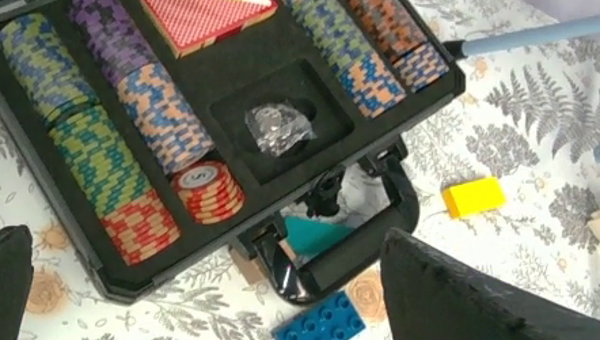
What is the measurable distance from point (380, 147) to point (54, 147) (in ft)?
0.762

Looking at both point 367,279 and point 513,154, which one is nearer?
point 367,279

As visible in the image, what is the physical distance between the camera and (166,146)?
1.198 ft

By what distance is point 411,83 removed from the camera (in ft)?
1.541

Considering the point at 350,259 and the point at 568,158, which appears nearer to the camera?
the point at 350,259

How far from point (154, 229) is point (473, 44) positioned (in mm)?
342

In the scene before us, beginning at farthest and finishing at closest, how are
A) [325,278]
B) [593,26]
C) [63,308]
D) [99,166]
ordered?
[593,26]
[325,278]
[63,308]
[99,166]

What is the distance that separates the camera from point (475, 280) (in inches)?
4.30

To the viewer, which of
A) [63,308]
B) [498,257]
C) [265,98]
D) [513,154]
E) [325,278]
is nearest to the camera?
[63,308]

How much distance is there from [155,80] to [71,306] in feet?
0.522

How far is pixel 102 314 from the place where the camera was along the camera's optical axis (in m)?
0.375

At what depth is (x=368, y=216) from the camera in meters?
0.482

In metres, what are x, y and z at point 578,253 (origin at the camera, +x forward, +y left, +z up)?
(0.551, -0.240, -0.073)

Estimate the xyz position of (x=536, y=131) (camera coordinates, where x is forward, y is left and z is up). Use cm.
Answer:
(58.4, -21.7, 3.6)

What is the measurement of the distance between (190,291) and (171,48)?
0.171 m

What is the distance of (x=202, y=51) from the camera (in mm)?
412

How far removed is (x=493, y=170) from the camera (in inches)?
21.54

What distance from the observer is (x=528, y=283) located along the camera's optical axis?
20.43 inches

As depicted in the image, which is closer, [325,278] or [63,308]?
[63,308]

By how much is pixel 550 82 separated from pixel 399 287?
1.768 feet

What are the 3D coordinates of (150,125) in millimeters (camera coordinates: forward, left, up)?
(366, 97, 28)

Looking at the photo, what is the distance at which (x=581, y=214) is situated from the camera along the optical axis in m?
0.569

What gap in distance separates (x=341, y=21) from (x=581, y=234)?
0.976 ft
